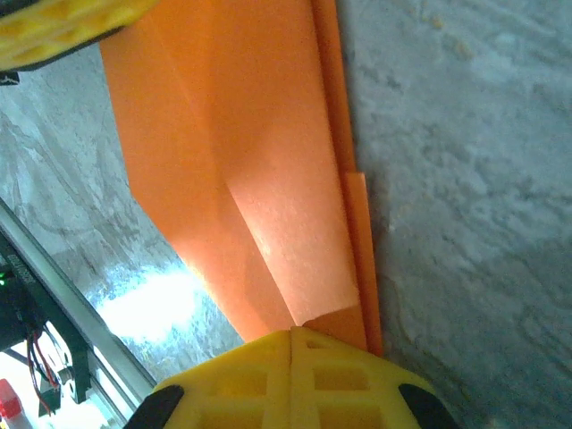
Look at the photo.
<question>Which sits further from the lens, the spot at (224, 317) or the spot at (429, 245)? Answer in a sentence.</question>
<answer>Ranking the spot at (429, 245) and the spot at (224, 317) by depth, the farther comes out as the spot at (224, 317).</answer>
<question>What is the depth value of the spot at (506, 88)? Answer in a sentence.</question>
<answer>From the look of it, the spot at (506, 88) is 52 millimetres from the camera.</answer>
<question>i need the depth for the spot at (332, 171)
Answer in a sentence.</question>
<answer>Measured from the camera, the spot at (332, 171) is 71 millimetres away.</answer>
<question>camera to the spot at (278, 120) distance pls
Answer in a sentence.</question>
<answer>From the lens, the spot at (278, 120) is about 76 millimetres away.</answer>
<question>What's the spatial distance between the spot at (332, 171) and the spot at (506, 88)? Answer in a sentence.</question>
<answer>In the real scene, the spot at (332, 171) and the spot at (506, 88) are separated by 32 millimetres, point to point.</answer>
